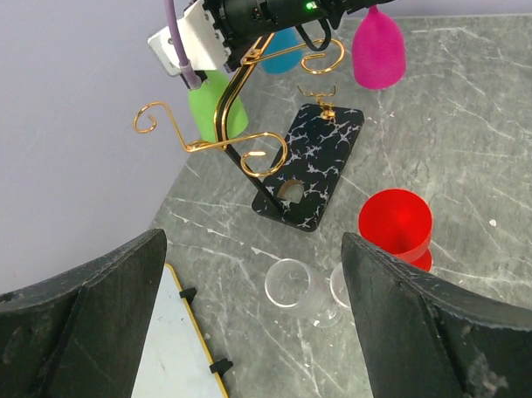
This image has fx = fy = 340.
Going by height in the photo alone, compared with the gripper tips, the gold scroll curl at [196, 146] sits higher.
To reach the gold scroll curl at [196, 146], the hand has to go left.
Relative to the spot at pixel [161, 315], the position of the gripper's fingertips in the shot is higher.
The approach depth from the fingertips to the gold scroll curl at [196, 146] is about 9.4 inches.
